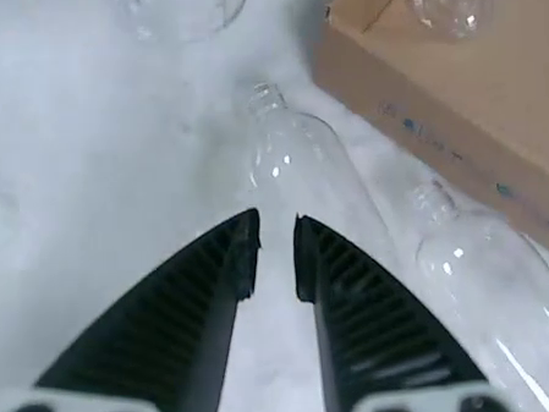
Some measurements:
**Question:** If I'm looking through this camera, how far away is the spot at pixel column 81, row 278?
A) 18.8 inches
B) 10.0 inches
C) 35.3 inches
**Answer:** B

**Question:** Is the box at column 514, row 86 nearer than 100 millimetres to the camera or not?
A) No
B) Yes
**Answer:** A

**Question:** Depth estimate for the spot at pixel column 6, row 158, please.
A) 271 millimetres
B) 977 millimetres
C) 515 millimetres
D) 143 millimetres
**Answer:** A

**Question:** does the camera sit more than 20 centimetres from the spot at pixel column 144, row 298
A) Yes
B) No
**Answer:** B

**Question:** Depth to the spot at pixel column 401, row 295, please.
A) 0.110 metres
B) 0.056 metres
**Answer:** A

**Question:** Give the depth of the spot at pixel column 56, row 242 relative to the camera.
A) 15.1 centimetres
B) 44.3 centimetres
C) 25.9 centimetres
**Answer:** C

